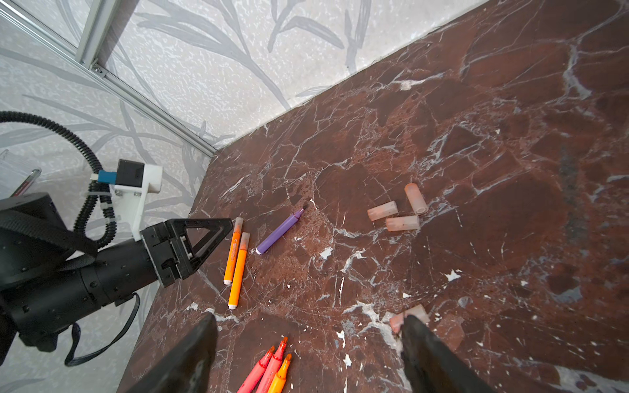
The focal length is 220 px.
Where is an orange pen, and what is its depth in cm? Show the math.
Location: (228, 279)
Edges: (227, 284), (240, 217)
Size in the image = sqrt((240 - 227)^2 + (284 - 217)^2) = 68 px
Real size: about 13.4 cm
Depth = focal length * real size / size in the image = 220 * 13.4 / 68 = 43.4 cm
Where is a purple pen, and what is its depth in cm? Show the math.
Location: (293, 217)
Edges: (257, 253), (306, 206)
Size in the image = sqrt((306 - 257)^2 + (253 - 206)^2) = 68 px
Real size: about 12.1 cm
Depth = focal length * real size / size in the image = 220 * 12.1 / 68 = 39.1 cm
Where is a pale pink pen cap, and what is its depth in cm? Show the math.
Location: (387, 209)
Edges: (368, 215), (396, 206)
Size in the image = sqrt((396 - 368)^2 + (215 - 206)^2) = 29 px
Real size: about 3.7 cm
Depth = focal length * real size / size in the image = 220 * 3.7 / 29 = 28.1 cm
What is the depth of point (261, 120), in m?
0.678
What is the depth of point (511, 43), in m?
0.291
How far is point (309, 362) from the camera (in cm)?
27.3
